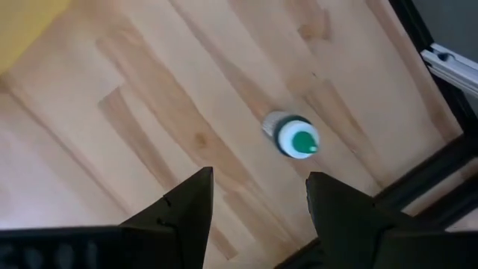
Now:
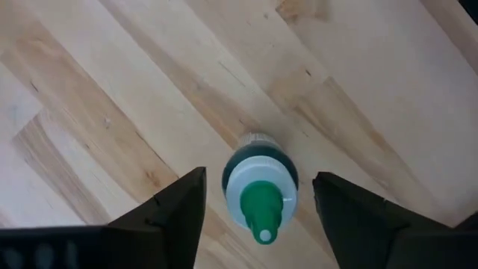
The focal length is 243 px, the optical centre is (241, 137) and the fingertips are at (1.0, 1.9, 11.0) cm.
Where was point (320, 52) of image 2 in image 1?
[323, 62]
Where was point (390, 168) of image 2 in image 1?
[359, 142]
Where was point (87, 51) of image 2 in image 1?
[161, 44]
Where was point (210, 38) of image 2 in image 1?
[252, 45]
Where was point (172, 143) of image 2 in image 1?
[218, 113]
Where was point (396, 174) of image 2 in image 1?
[362, 145]
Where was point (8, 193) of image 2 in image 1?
[92, 143]
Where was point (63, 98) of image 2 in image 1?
[140, 75]
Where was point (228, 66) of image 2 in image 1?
[263, 65]
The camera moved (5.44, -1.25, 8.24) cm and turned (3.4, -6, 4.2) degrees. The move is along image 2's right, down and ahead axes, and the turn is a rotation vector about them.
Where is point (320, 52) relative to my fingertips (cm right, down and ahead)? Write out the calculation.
Same point in image 1: (323, 62)
Lens distortion: small
With the camera's turn undone = (323, 62) rotated by (-3.4, 6, -4.2) degrees = (345, 68)
Disparity in x = 345 - 320 = 25 px
Pixels from centre = 345 - 241 = 104 px
Depth = (focal length × move right - pixels from centre × move ahead) / disparity = (243 × 5.44 - 104 × 8.24) / 25 = (1321.92 - 856.96) / 25 = 464.96 / 25 = 18.6 cm
Right of the camera = (x - centre x) × depth / focal length = (320 - 241) × 18.6 / 243 = 6.0 cm
Down from the camera = (y - centre y) × depth / focal length = (52 - 137) × 18.6 / 243 = -6.5 cm
From the fingertips = (right, down, depth) - fingertips = (6.0, -6.5, 18.6) - (1.0, 1.9, 11.0) = (5.0, -8.4, 7.6) cm
If I closed now, would that point be between the fingertips? no
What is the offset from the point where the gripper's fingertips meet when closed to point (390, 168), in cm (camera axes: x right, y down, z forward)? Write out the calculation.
Same point in image 1: (359, 142)
Lens distortion: small
With the camera's turn undone = (359, 142) rotated by (-3.4, 6, -4.2) degrees = (393, 147)
Disparity in y = 147 - 168 = -21 px
Pixels from centre = 147 - 137 = 10 px
Depth = (focal length × move down - pixels from centre × move ahead) / disparity = (243 × (-1.25) - 10 × 8.24) / (-21) = (-303.75 - 82.4) / (-21) = -386.15 / (-21) = 18.4 cm
Right of the camera = (x - centre x) × depth / focal length = (390 - 241) × 18.4 / 243 = 11.3 cm
Down from the camera = (y - centre y) × depth / focal length = (168 - 137) × 18.4 / 243 = 2.3 cm
From the fingertips = (right, down, depth) - fingertips = (11.3, 2.3, 18.4) - (1.0, 1.9, 11.0) = (10.3, 0.4, 7.4) cm
If I closed now, would that point be between the fingertips? no
